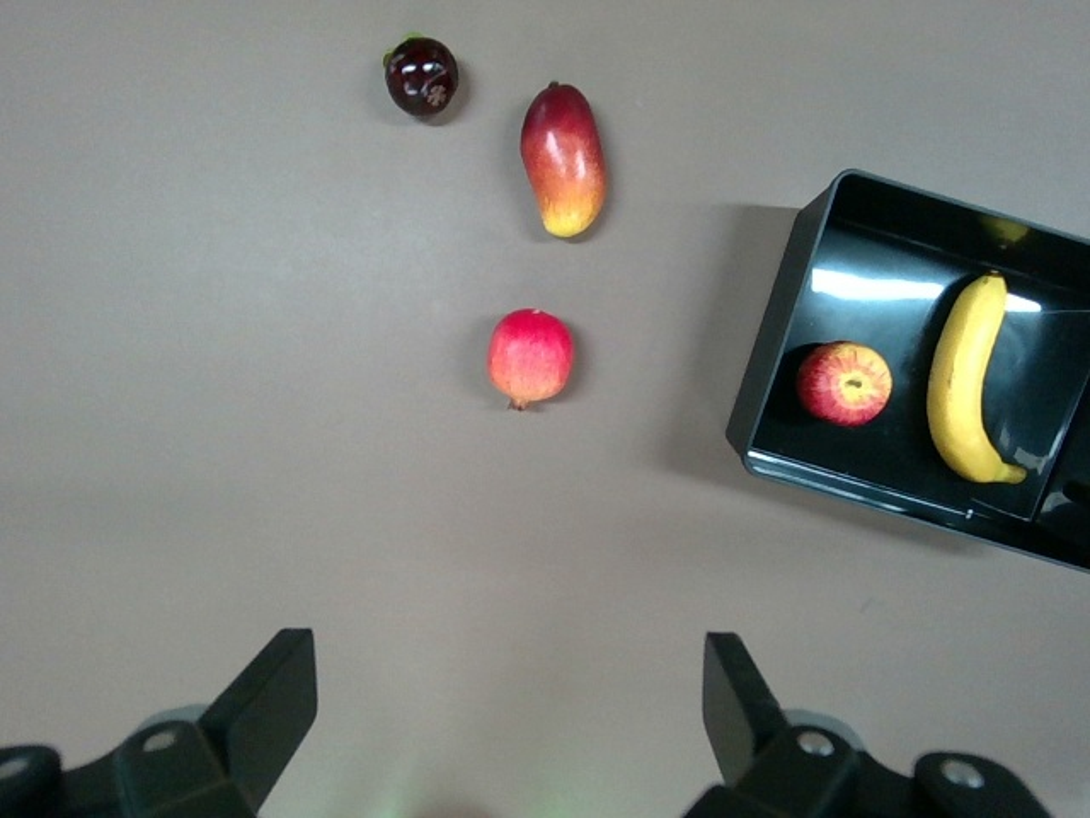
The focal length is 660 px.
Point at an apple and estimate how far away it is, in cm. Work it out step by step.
Pixel: (845, 380)
Edge pixels: (843, 343), (843, 426)
Size in pixels = 426 − 343 = 83 px
Physical size ≈ 6.9 cm
Distance from the camera = focal length × physical size / size in pixels = 660 × 6.9 / 83 = 54.9 cm
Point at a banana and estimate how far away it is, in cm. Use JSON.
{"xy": [966, 374], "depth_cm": 56.3}
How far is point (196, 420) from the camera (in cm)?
62.9
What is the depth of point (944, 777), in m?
0.094
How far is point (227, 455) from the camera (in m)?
0.633
